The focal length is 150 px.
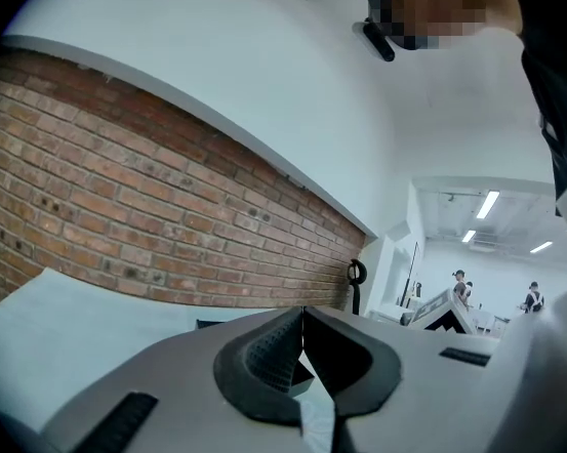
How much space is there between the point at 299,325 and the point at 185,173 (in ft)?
1.94

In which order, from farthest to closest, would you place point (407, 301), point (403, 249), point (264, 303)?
point (407, 301)
point (403, 249)
point (264, 303)

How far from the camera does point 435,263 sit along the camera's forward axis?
161.60 inches

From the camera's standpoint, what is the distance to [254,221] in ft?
2.21

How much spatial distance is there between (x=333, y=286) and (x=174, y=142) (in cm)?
125.0

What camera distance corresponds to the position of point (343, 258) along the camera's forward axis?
1.14m

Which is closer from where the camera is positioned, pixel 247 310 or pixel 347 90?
pixel 247 310

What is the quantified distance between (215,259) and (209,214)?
0.18 metres

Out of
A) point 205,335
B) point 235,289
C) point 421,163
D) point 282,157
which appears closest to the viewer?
point 205,335

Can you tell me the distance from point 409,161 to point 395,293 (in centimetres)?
216.7

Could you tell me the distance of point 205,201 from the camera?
1.792 ft

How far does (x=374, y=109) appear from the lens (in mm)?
1047

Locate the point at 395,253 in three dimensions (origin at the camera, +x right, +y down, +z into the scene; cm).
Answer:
(142.0, 34.5, 166.0)

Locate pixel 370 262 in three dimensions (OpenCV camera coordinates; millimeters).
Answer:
(762, 321, 1209)

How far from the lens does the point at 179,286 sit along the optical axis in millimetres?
506

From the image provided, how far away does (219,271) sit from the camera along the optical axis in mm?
599

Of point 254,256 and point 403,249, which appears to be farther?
point 403,249

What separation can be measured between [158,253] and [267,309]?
559 mm

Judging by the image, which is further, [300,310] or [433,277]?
[433,277]

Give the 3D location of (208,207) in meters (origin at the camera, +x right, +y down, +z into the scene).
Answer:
(-0.279, -0.071, 0.556)

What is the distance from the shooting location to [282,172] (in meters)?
0.73

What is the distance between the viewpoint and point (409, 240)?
2.13 metres

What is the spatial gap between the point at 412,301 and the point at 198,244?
3.91 metres
